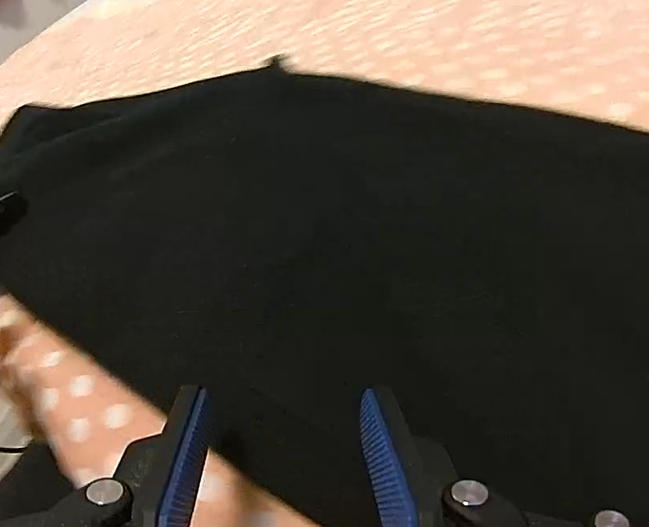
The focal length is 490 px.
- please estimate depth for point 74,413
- 17.9 cm
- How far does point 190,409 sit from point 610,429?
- 10.4 cm
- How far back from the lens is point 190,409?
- 10.3 cm
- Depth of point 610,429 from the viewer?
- 10.6 cm
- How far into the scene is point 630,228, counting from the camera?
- 13.1 cm
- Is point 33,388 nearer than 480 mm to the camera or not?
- yes
